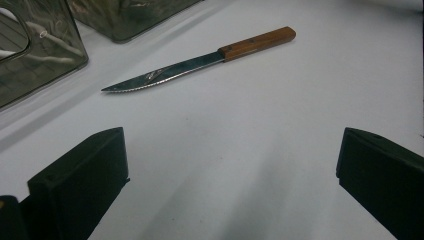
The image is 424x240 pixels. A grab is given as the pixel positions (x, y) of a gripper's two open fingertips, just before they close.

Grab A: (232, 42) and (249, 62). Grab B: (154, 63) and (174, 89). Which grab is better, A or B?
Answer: A

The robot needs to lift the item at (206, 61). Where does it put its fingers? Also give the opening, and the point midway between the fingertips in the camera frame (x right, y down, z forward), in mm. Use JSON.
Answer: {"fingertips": [[231, 41], [253, 62]], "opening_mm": 37, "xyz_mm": [31, -69, 220]}

